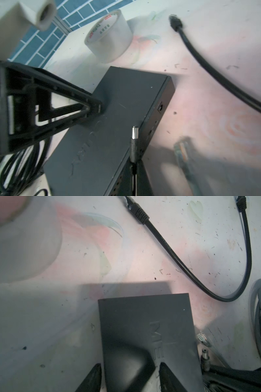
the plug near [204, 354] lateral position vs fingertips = 3.4 inches right.
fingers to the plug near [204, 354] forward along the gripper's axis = 1.0 inches.
